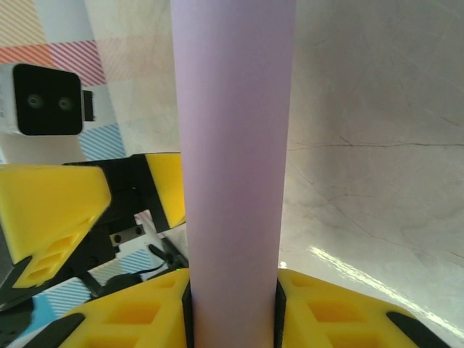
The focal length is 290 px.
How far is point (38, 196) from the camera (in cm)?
10.0
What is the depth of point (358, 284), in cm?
17.3
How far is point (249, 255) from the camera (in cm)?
6.8
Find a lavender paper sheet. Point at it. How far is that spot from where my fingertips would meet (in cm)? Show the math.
Where the fingertips would meet: pixel (233, 282), depth ≈ 9.3 cm
Lavender paper sheet: pixel (234, 43), depth ≈ 5.5 cm
Ahead = object depth − fingertip depth = 5.5 − 9.3 = -3.8 cm
Right of the fingertips ≈ 0.0 cm
Down from the fingertips ≈ -6.1 cm
Straight-line distance = √(ahead² + right² + down²) = √((-3.8)² + 0.0² + (-6.1)²) = 7.2 cm
